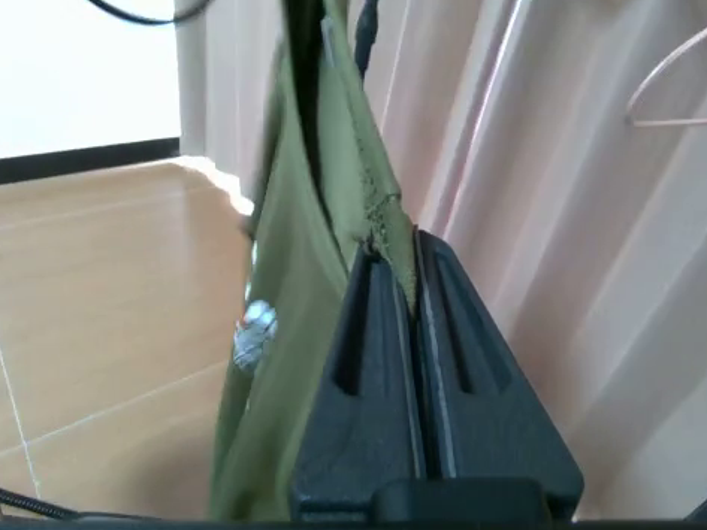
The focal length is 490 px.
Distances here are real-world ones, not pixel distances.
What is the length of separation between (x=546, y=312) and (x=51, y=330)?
3.789 ft

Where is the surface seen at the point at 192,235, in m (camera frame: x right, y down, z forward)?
(-0.512, -0.096, 1.581)

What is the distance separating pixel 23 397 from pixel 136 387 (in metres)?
0.229

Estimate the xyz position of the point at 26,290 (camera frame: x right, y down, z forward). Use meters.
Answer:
(-0.871, 0.068, 1.323)

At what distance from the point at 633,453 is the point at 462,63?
0.700 m

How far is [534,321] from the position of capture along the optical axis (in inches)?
33.31

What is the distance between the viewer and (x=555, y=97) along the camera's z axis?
2.267ft

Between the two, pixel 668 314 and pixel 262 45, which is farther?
pixel 262 45

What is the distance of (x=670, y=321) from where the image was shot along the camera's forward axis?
649 mm

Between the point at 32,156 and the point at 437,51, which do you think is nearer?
the point at 437,51

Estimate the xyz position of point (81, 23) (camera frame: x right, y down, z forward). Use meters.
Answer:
(-0.887, -0.792, 1.614)

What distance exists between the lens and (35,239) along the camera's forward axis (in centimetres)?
148.9

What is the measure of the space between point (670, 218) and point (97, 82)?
1829 mm

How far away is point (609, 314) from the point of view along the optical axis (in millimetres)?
722

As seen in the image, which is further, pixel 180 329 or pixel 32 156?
pixel 32 156

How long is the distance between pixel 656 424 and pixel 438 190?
530mm

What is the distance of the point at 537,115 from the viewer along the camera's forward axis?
2.372 ft

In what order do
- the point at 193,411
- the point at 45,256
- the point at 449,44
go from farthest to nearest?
the point at 45,256
the point at 193,411
the point at 449,44

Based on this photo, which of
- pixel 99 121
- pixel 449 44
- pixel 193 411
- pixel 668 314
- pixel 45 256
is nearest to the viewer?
pixel 668 314

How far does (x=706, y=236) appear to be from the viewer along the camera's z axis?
581 millimetres

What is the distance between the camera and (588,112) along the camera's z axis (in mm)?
657

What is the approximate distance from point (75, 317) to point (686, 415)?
4.372 feet

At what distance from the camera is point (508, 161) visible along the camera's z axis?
79.1cm
